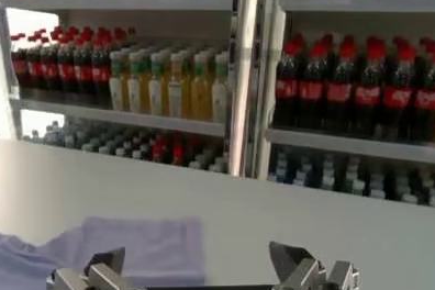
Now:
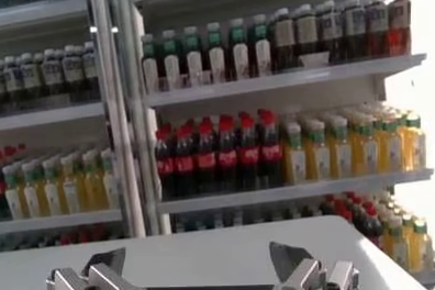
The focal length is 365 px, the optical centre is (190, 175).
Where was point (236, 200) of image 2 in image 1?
[359, 147]
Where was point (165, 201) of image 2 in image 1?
[274, 127]
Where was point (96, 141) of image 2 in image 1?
[213, 40]
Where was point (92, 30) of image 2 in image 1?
out of view
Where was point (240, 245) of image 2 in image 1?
[380, 230]
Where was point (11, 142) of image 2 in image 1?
[122, 24]
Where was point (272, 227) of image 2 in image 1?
[428, 216]
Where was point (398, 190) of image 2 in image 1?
out of view
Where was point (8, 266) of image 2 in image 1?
[99, 173]
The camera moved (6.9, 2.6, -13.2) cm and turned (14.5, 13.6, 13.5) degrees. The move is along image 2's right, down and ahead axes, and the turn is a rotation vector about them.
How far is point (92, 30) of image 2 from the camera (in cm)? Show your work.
Same point in image 1: out of view, so can't triangulate
Estimated depth: about 104.0 cm
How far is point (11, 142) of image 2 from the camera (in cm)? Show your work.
Same point in image 1: (122, 24)
Lens distortion: small
With the camera's turn undone = (122, 24) rotated by (-14.5, -13.6, -13.5) degrees = (10, 146)
Shift in y = 146 - 142 = 4 px, too small to triangulate
Estimated depth: about 157.2 cm
